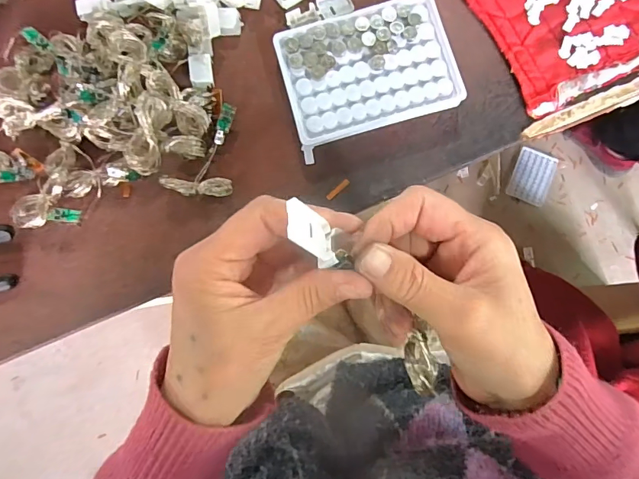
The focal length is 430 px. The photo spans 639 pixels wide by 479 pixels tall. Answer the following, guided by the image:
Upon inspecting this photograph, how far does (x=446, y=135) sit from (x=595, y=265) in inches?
34.11

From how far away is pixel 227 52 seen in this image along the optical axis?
36.2 cm

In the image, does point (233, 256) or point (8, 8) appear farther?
point (8, 8)

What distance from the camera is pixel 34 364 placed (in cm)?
118.4

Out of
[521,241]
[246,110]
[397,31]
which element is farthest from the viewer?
[521,241]

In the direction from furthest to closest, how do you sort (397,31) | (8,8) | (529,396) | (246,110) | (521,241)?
(521,241), (8,8), (246,110), (397,31), (529,396)

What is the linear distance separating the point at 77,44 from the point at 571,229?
1.03 metres

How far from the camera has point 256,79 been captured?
14.17 inches

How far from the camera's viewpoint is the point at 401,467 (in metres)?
0.27

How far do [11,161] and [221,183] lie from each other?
0.17 m

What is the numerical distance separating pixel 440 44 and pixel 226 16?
17.5 cm

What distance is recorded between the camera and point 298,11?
0.35 m

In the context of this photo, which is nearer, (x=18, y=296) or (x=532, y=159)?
(x=18, y=296)

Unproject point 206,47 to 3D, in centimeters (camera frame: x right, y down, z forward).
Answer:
(-9.0, -15.8, 35.2)

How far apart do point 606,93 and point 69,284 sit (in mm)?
456

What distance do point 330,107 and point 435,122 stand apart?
0.281 feet

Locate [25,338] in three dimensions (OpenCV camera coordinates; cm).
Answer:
(-22.3, 7.3, 36.6)

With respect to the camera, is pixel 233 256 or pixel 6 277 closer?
pixel 233 256

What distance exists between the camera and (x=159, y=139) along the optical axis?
0.34m

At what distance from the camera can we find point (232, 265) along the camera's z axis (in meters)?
0.20

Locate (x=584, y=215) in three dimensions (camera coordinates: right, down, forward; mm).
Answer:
(643, -61, 981)

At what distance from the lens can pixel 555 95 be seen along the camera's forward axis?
319 millimetres

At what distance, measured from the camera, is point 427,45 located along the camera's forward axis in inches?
12.71
